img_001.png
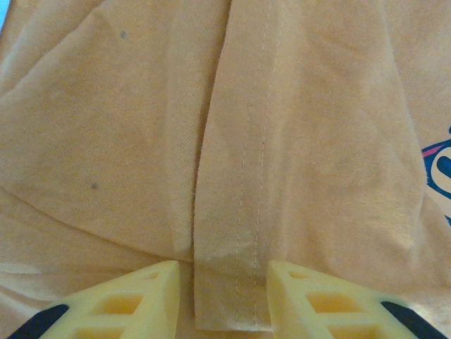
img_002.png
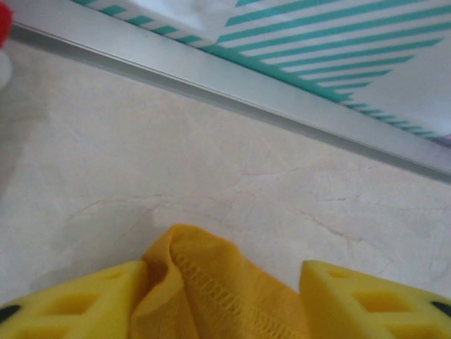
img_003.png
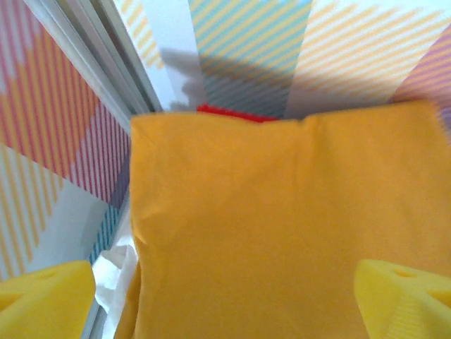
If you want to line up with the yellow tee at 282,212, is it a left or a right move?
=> Right
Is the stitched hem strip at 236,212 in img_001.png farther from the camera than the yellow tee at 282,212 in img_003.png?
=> No
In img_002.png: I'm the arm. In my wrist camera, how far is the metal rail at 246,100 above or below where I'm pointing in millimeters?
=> Up 42 millimeters
